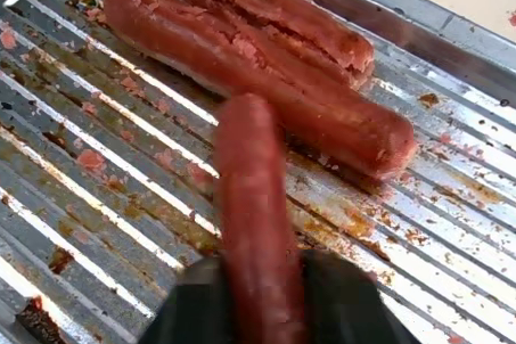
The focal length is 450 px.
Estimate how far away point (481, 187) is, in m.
0.124
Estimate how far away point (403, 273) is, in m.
0.115
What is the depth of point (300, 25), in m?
0.128
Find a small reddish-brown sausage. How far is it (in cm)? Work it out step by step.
Position in the image: (256, 243)
Edge pixels: (235, 302), (303, 297)
Apparent span = sqrt((303 - 235)^2 + (302 - 297)^2) = 68 px
Real span ≈ 1.3 cm
Depth = focal length * real span / apparent span = 450 * 1.3 / 68 = 8.6 cm
